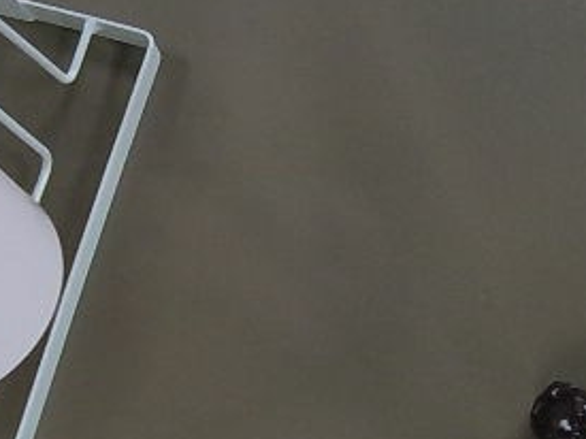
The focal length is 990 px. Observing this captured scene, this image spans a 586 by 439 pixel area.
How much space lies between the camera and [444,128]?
379mm

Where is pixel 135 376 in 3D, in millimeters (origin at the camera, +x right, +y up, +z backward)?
(-58, -57, -361)

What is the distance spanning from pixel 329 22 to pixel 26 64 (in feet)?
0.393

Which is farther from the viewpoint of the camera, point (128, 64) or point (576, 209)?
point (128, 64)

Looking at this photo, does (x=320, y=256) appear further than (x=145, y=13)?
No

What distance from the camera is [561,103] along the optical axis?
37.9 cm

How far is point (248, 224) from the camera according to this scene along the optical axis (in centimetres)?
37.4

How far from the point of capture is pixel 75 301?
36.9 centimetres

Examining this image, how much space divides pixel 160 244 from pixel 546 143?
0.150 metres

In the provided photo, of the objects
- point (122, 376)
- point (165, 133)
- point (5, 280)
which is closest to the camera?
point (5, 280)

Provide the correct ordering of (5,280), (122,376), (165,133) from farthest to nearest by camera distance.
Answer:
(165,133)
(122,376)
(5,280)

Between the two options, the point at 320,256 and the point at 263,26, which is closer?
the point at 320,256

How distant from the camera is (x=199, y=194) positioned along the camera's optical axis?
1.240 ft

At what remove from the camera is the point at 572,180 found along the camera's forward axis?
0.370 m

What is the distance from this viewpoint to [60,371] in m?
0.363

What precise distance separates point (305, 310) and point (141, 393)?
6.7 centimetres

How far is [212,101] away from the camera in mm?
388

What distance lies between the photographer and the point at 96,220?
0.373m

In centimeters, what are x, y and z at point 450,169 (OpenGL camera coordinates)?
(5.9, 1.9, -37.4)

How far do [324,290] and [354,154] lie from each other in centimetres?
5.4

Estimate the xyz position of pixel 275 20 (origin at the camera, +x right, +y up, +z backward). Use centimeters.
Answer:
(-0.7, 7.8, -39.5)

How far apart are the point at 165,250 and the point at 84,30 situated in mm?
90

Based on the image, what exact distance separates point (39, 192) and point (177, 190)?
0.168ft
